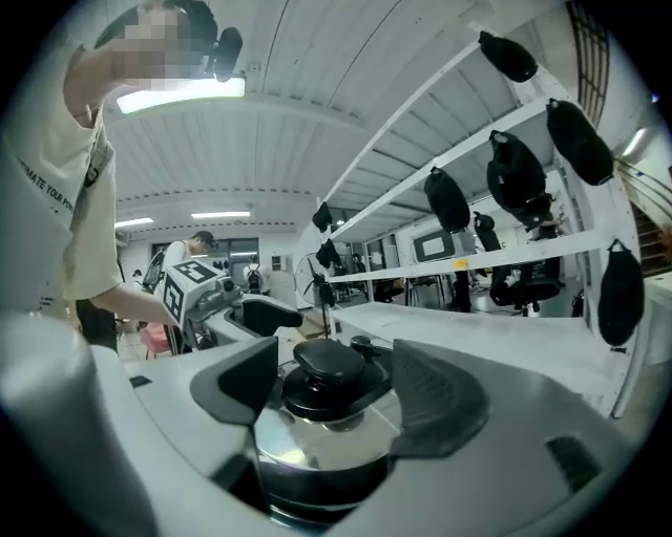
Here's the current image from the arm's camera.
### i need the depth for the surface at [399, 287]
Close to 2.442 meters.

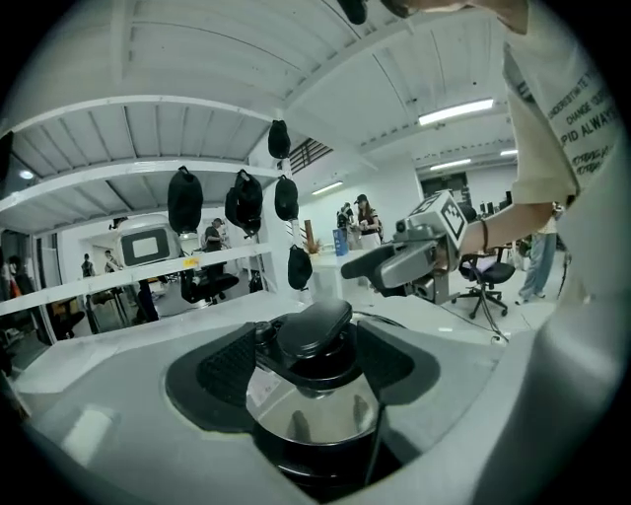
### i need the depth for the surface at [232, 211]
Close to 0.599 meters.

